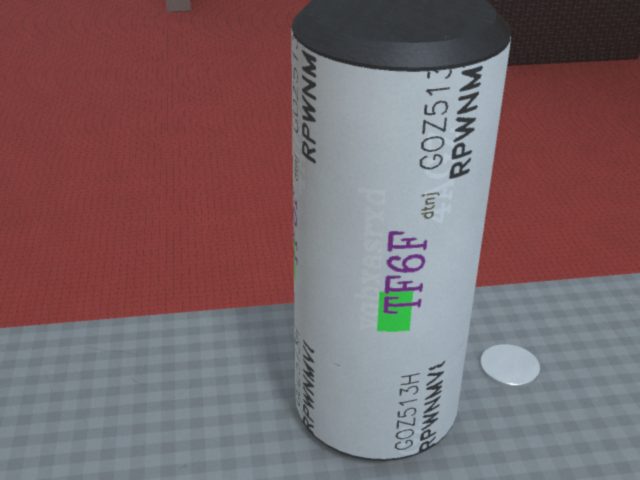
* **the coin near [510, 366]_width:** 21 millimeters
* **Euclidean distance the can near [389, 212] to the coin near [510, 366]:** 113 millimeters
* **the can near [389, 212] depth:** 200 millimeters
